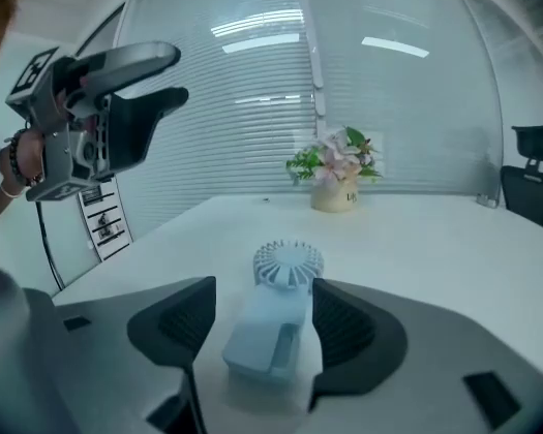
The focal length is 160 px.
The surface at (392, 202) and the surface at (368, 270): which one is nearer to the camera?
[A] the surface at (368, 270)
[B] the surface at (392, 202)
A
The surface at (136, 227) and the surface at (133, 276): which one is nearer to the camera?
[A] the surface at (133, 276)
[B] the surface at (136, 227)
A
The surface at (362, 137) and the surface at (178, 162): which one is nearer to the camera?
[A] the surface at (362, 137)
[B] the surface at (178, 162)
A
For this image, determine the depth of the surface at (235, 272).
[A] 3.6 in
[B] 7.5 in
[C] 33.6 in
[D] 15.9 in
B
